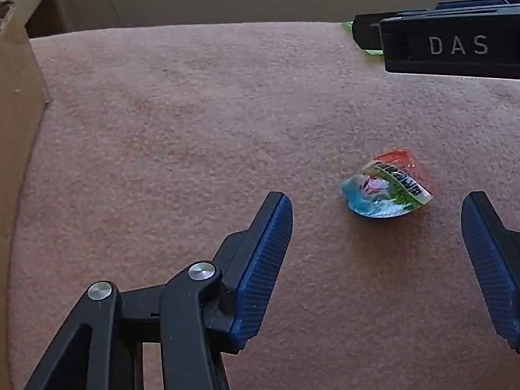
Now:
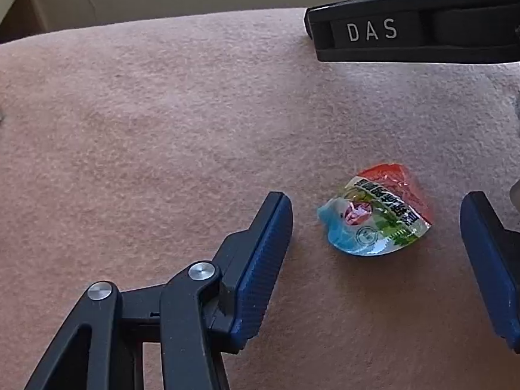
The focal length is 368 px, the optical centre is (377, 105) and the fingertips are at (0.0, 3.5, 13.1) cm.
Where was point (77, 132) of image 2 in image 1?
[127, 114]
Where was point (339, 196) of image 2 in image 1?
[358, 173]
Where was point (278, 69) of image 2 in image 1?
[307, 72]
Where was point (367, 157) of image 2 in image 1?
[381, 146]
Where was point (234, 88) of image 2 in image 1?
[268, 86]
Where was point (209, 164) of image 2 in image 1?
[248, 146]
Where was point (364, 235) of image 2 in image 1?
[379, 202]
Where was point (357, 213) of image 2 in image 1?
[373, 186]
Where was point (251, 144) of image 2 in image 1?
[284, 131]
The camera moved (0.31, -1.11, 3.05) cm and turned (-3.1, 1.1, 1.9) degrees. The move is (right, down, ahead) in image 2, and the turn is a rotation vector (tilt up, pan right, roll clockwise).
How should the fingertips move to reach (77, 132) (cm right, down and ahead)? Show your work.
In image 1: (127, 114)
Lens distortion: too large to triangulate
Depth by eye ≈ 12.3 cm
Right of the camera ≈ -13.4 cm
Down from the camera ≈ 1.2 cm
From the fingertips = (right, down, depth) - fingertips = (-13.4, 1.2, 12.3) - (0.0, 3.5, 13.1) = (-13.4, -2.3, -0.8) cm
If I closed now, would that point be between the fingertips? no
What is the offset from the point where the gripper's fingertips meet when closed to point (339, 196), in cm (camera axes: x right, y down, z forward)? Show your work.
In image 1: (358, 173)
Lens distortion: small
With the camera's turn undone = (358, 173) rotated by (3.1, -1.1, -1.9) degrees = (353, 153)
Disparity in y = 153 - 196 = -43 px
Pixels from centre = 153 - 105 = 48 px
Depth = (focal length × move down - pixels from centre × move ahead) / disparity = (368 × (-1.11) - 48 × 3.05) / (-43) = (-408.48 - 146.4) / (-43) = -554.88 / (-43) = 12.9 cm
Right of the camera = (x - centre x) × depth / focal length = (339 - 377) × 12.9 / 368 = -1.3 cm
Down from the camera = (y - centre y) × depth / focal length = (196 - 105) × 12.9 / 368 = 3.2 cm
From the fingertips = (right, down, depth) - fingertips = (-1.3, 3.2, 12.9) - (0.0, 3.5, 13.1) = (-1.3, -0.3, -0.2) cm
If I closed now, would that point be between the fingertips? yes
